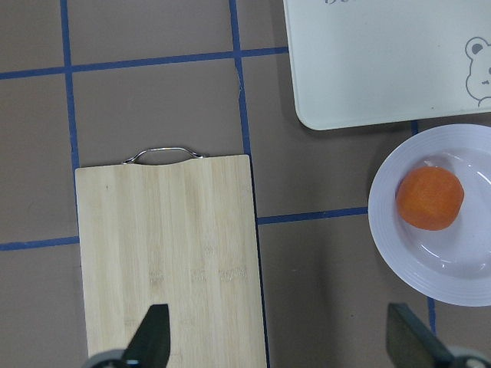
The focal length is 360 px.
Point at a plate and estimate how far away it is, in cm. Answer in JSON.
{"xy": [446, 264], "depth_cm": 50.6}
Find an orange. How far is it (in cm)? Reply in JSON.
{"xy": [430, 193], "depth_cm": 46.1}
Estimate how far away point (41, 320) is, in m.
0.50
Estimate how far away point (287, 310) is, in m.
0.50
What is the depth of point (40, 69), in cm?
50.5
